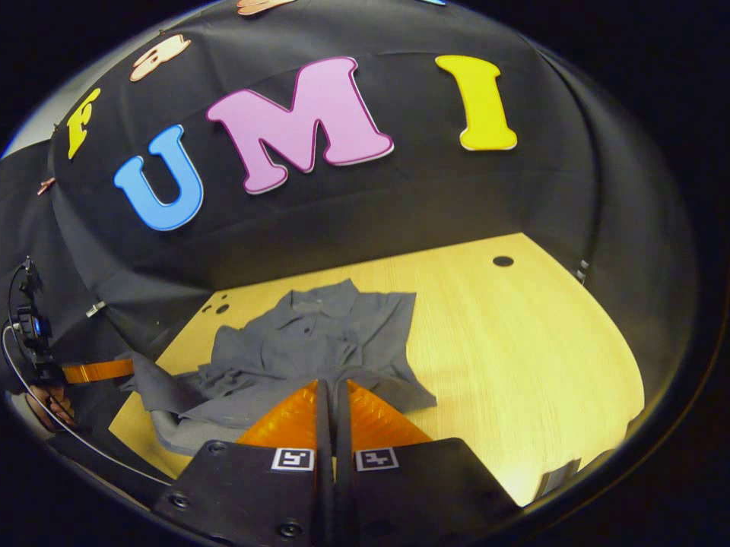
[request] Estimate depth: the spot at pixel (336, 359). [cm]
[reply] 37.3 centimetres
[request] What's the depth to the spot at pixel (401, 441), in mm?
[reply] 75 millimetres
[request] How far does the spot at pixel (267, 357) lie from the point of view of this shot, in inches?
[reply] 15.8 inches
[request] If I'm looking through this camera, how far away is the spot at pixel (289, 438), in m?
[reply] 0.073 metres
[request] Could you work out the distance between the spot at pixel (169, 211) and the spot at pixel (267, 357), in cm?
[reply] 52.9 centimetres
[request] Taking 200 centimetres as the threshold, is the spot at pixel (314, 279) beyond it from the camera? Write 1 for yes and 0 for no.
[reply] 0
